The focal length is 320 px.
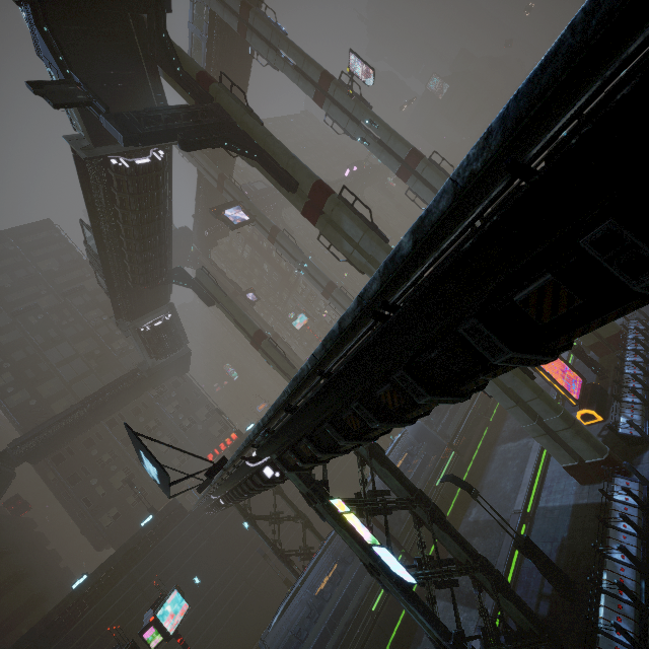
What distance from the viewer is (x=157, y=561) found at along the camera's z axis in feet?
92.9

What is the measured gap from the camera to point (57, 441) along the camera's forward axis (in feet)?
106

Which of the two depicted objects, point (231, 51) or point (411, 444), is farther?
point (231, 51)

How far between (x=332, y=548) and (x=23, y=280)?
5474cm

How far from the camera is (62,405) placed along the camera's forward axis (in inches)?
1613

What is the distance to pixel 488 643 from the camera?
36.1ft

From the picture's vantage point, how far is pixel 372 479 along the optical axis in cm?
1141

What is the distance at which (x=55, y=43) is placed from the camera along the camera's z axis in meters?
13.6

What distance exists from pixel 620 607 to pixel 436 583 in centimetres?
556

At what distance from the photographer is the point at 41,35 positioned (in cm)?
1357

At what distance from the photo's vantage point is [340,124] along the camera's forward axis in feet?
82.6

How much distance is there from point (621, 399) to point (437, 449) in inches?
485

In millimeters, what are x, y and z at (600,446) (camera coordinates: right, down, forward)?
(11889, 5257, 13961)

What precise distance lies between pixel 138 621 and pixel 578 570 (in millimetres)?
31706

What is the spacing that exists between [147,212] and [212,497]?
64.5ft

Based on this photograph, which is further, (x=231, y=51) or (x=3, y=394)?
(x=3, y=394)

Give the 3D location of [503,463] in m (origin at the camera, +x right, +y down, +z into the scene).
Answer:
(12.72, 9.91, 23.06)

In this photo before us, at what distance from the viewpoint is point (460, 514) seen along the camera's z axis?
22.3 m

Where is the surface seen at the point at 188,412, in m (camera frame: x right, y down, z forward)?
(-18.72, 12.04, 44.53)

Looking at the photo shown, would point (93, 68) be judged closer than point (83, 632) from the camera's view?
Yes

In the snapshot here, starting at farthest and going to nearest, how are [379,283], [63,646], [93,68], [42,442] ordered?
[42,442] > [63,646] > [93,68] > [379,283]

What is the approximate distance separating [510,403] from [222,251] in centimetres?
7392

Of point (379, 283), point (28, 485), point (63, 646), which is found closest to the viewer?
point (379, 283)
